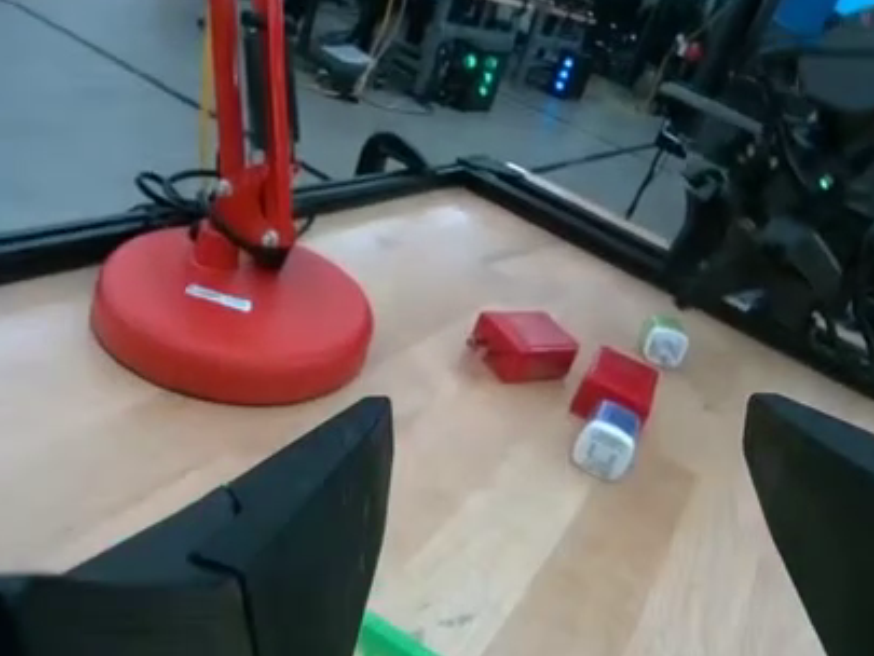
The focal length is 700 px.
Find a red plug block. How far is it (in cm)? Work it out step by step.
Pixel: (523, 342)
Edges: (471, 346), (577, 346)
Apparent span = 577 - 471 = 106 px
Real span ≈ 6.9 cm
Distance from the camera = focal length · real span / apparent span = 700 · 6.9 / 106 = 45.6 cm
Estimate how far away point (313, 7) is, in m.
4.449
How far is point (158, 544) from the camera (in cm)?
6.3
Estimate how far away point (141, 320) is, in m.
0.326
